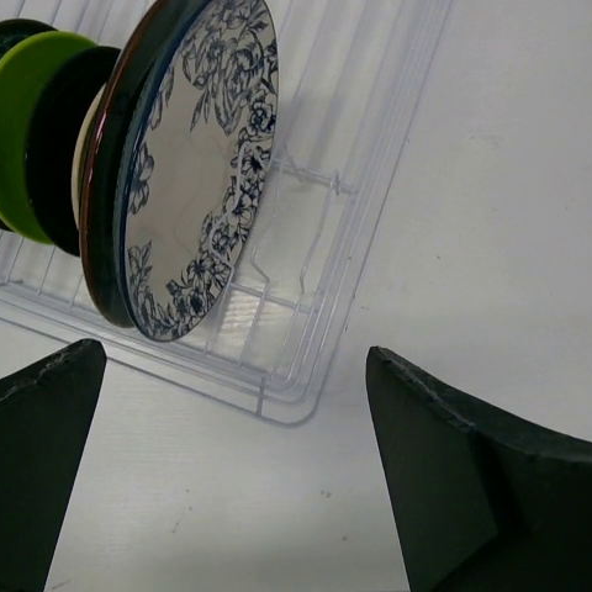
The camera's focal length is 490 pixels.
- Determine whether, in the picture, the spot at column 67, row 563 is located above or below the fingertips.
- Below
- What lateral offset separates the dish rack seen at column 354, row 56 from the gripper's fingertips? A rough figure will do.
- 9 centimeters right
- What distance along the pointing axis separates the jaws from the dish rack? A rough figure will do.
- Approx. 36 centimeters
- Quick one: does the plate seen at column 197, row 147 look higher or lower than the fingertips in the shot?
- Higher
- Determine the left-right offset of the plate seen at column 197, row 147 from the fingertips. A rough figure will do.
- 3 centimeters left
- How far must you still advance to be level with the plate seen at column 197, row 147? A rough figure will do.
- Approx. 17 centimeters
